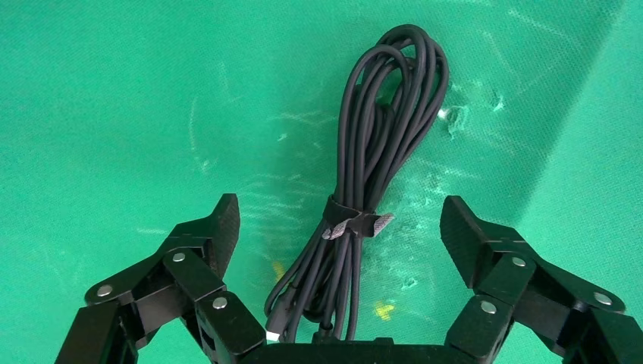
How much farther off is the spot at pixel 554,115 than the spot at pixel 151,317?
Around 89 millimeters
Looking at this photo, what's the depth of the spot at pixel 80,171?
Around 235 millimeters
Figure out whether the spot at pixel 246,334 or the spot at pixel 252,72 is nearer the camera.
The spot at pixel 246,334
Tell me how far into the scene the spot at pixel 264,228 sits, measured from the camera.
Around 229 millimeters
What depth would a depth sensor at the camera report for the spot at pixel 420,279?
Around 224 millimeters
